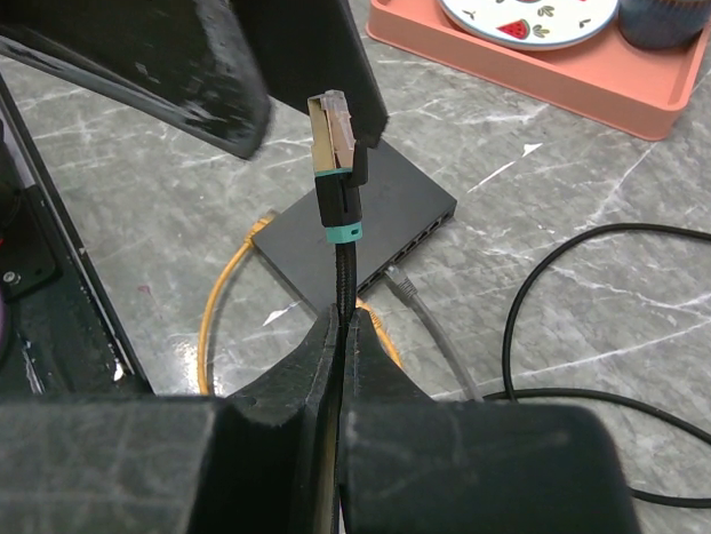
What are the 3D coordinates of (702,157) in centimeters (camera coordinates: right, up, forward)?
(34.3, 10.9, 43.5)

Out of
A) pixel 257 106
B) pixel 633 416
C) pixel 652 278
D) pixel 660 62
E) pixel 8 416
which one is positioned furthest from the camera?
pixel 660 62

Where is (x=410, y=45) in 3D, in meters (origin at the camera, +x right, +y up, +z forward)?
(0.063, 0.251, 0.504)

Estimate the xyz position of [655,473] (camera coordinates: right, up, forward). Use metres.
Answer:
(0.221, -0.152, 0.325)

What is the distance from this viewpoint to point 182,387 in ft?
1.210

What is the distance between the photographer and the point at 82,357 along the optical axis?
1.247ft

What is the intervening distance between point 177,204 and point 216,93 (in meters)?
0.375

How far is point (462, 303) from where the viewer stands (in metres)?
0.385

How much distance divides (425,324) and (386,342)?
3.7 centimetres

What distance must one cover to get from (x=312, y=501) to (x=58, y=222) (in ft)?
1.557

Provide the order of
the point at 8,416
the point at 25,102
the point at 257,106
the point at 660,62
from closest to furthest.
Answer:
the point at 8,416
the point at 257,106
the point at 660,62
the point at 25,102

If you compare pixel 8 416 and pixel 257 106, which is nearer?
pixel 8 416

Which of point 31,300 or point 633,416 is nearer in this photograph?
point 633,416

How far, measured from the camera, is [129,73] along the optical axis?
0.333 feet

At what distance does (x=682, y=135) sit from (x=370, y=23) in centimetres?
35.4

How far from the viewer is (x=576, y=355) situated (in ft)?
1.191

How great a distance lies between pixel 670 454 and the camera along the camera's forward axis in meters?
0.329

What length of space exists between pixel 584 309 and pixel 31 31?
15.57 inches

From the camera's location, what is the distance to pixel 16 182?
455mm

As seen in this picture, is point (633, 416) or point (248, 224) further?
point (248, 224)

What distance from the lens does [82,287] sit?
408 millimetres

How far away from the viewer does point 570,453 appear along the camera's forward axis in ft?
0.103

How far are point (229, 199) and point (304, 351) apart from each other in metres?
0.365
